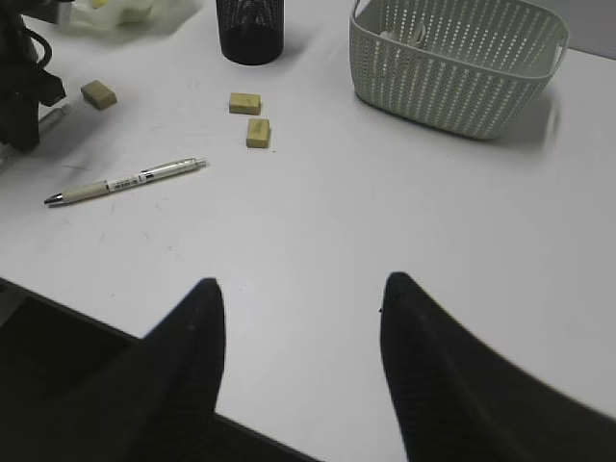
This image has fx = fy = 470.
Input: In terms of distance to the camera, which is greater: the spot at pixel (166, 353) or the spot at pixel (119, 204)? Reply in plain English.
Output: The spot at pixel (119, 204) is more distant.
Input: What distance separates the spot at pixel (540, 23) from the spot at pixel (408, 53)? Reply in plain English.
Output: Approximately 6.8 in.
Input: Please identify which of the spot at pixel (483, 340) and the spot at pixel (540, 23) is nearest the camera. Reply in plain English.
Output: The spot at pixel (483, 340), by the look of it.
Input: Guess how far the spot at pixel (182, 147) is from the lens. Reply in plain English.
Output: The depth is 18.6 in.
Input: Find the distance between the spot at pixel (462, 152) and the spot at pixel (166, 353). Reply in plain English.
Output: roughly 17.8 in
